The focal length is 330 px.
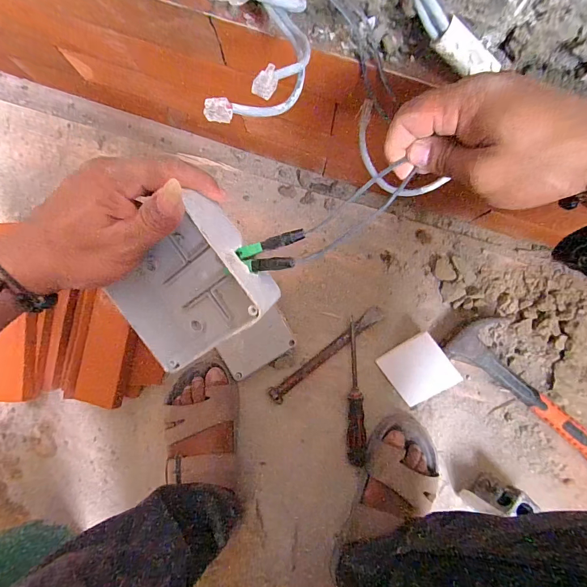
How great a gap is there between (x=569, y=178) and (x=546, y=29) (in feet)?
0.432

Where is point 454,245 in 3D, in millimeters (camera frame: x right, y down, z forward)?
(242, -72, 499)

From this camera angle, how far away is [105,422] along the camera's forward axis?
0.493 meters

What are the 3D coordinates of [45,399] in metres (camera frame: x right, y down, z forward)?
(-0.372, 0.158, 0.498)

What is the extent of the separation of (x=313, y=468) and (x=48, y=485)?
398mm

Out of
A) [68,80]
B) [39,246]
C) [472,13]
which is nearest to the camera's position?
[39,246]

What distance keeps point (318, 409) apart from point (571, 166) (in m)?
0.413

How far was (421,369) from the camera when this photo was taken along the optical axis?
476 millimetres

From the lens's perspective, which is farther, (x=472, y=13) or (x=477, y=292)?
(x=477, y=292)

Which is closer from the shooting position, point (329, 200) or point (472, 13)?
point (472, 13)

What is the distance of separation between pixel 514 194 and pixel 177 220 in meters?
0.199

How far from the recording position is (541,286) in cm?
48.3

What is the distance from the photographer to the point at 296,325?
1.624ft

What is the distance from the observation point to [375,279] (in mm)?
496

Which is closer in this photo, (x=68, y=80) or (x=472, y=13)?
(x=472, y=13)

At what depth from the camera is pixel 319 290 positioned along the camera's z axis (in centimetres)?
49.7

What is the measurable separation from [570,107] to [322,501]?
0.527 m

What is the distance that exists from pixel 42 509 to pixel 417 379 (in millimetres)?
587

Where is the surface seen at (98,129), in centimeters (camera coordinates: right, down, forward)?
(-29.8, -25.1, 50.7)

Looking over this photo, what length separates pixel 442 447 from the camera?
0.493 m

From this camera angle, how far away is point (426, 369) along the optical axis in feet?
1.555

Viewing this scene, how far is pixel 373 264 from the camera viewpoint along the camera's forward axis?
0.497m

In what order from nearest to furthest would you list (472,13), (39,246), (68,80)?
(39,246)
(472,13)
(68,80)
